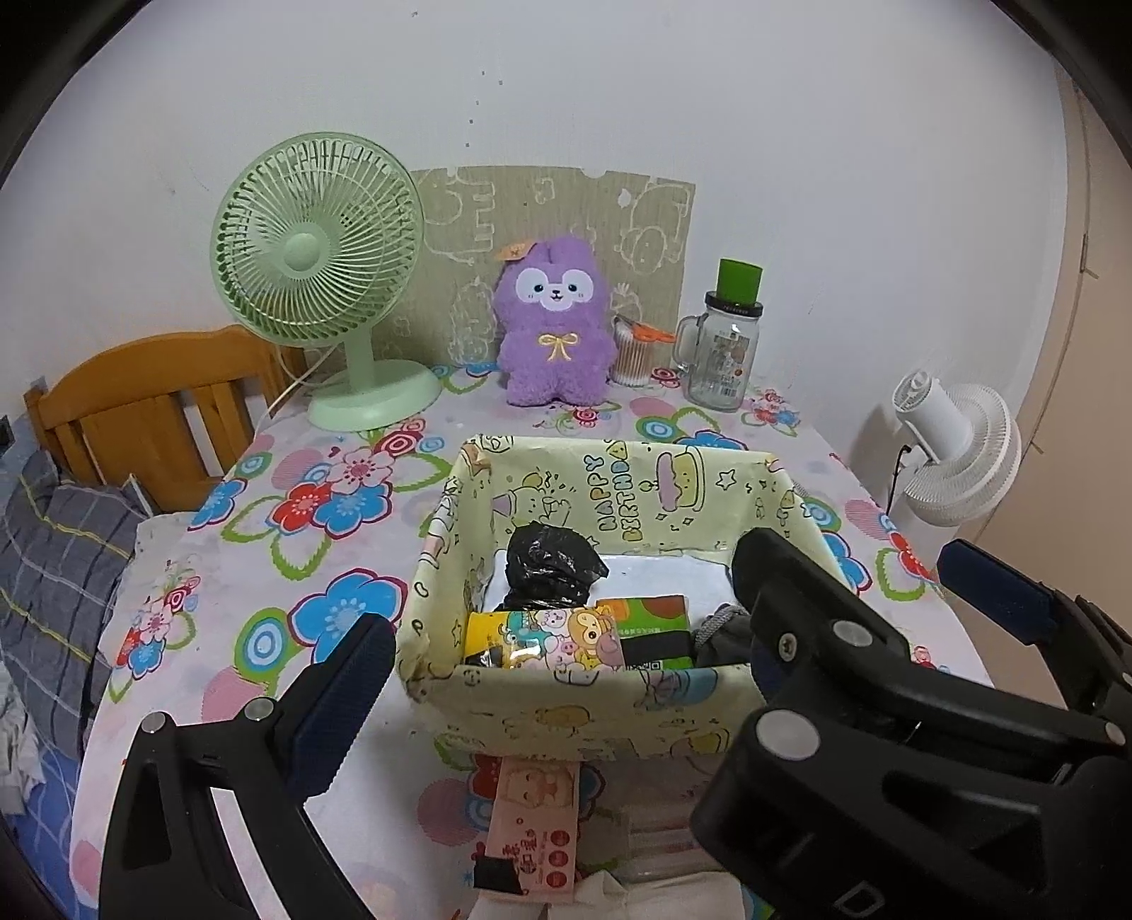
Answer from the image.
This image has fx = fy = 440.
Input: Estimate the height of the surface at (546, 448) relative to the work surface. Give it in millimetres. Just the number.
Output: 95
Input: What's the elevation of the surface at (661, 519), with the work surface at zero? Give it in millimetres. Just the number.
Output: 49
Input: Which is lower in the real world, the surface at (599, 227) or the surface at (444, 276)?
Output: surface at (444, 276)
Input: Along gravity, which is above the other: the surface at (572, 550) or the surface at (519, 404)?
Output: surface at (572, 550)
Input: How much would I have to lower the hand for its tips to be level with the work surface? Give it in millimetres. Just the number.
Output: 121
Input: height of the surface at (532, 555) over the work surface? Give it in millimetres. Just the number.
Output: 59
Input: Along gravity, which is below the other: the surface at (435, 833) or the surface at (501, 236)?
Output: surface at (435, 833)
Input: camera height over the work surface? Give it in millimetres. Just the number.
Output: 230
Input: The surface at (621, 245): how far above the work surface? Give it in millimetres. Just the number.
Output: 175
